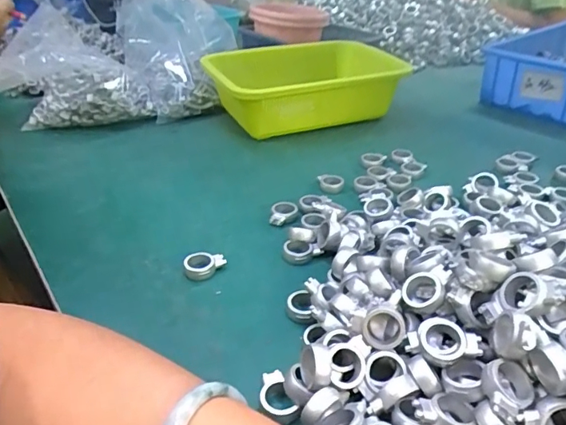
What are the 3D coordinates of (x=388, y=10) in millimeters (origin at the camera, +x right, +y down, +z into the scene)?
(232, -446, 1045)

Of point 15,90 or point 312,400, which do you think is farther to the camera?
point 15,90

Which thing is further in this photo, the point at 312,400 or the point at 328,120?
the point at 328,120

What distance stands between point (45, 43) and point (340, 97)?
418 millimetres

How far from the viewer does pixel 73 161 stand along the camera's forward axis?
1.922 feet

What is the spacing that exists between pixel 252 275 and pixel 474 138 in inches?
15.03

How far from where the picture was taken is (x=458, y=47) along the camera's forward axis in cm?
94.6

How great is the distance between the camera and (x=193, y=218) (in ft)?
1.515

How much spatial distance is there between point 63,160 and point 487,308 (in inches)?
20.22

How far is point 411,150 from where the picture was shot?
57.3 cm

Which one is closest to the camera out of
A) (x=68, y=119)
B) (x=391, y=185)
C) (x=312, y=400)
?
(x=312, y=400)

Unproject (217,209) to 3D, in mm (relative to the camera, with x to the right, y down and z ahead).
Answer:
(-65, -3, 475)

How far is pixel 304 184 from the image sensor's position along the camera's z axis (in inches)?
20.08

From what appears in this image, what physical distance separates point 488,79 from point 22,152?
0.670m

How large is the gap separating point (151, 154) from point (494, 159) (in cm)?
42.2

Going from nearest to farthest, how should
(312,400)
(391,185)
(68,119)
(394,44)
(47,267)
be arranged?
(312,400) → (47,267) → (391,185) → (68,119) → (394,44)

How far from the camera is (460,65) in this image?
0.916m

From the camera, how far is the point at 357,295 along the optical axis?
1.064ft

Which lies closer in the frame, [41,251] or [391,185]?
[41,251]

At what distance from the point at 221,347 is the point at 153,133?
0.417 m

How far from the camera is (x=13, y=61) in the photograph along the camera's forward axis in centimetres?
68.6

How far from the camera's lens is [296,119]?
2.056 ft

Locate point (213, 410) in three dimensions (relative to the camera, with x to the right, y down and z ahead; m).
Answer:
(-0.032, 0.089, 0.213)
